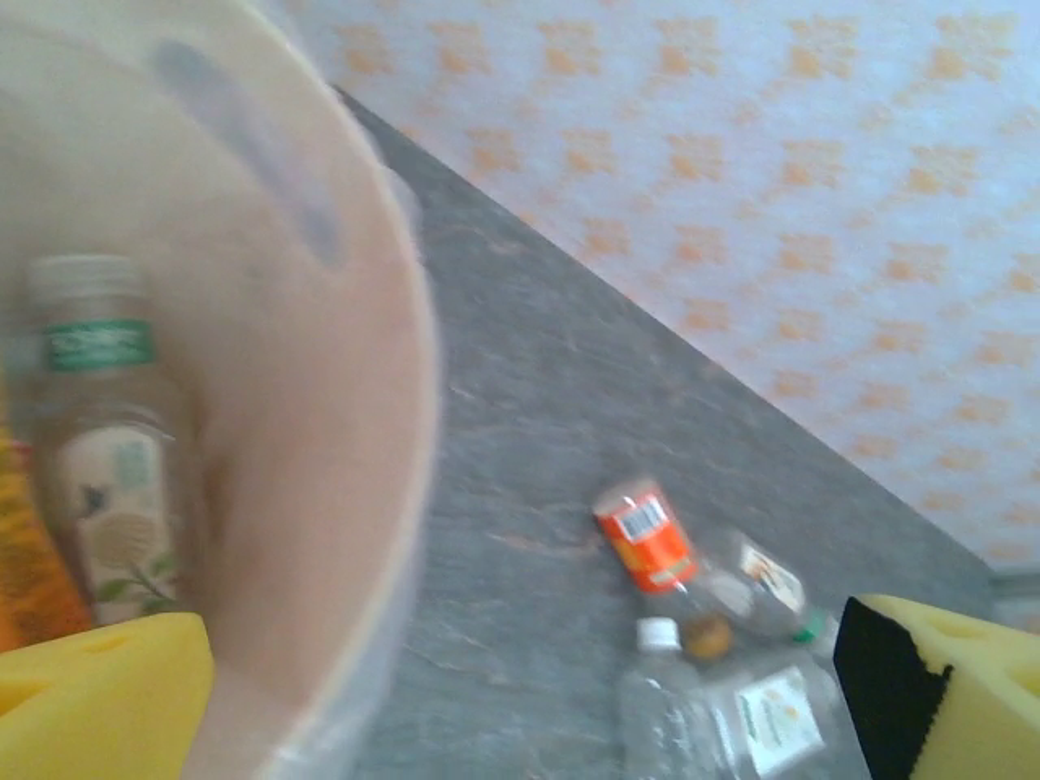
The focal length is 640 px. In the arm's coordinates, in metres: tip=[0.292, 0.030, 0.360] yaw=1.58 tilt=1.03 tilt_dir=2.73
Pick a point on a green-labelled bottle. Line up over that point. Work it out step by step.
Green-labelled bottle: pixel (103, 447)
Going straight down, the gripper lands at: (383, 650)
Error right in the image: about -0.065 m
Error up in the image: about 0.082 m
Image right, in the arm's axes = (cos(yaw), sin(yaw)) = (cos(1.58), sin(1.58)) = (-0.009, 1.000)
Image up, in the arm's axes = (-sin(yaw), cos(yaw)) = (-1.000, -0.009)
Move = error right * image right + error up * image up = -0.065 * (-0.009, 1.000) + 0.082 * (-1.000, -0.009) = (-0.081, -0.066) m
Target = tip + move = (0.292, 0.030) + (-0.081, -0.066) = (0.211, -0.036) m
Length of the move = sqrt((-0.081)^2 + (-0.066)^2) = 0.104 m
Already lined up (within 0.02 m)? 0.104 >= 0.02, so no
